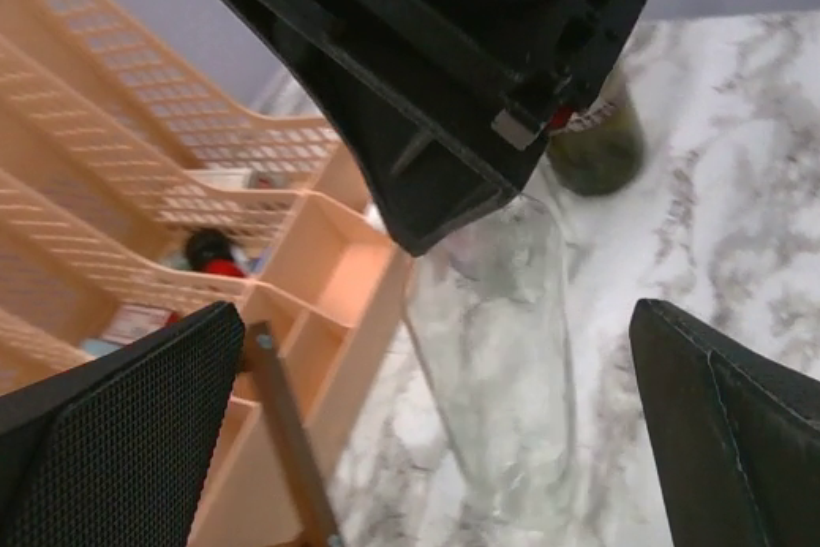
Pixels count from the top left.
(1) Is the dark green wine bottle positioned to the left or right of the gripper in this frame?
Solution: right
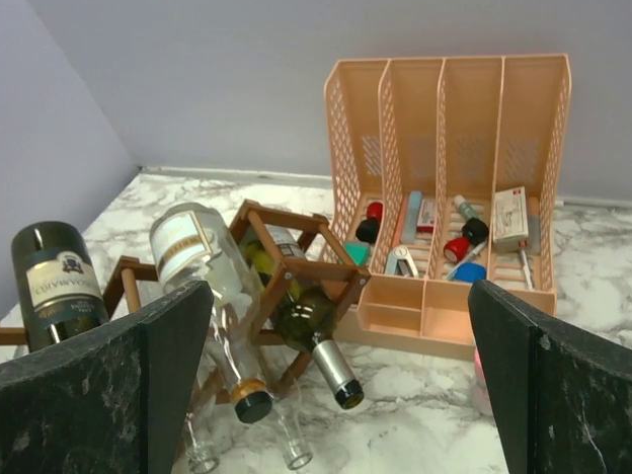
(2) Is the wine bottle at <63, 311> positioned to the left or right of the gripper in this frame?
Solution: left
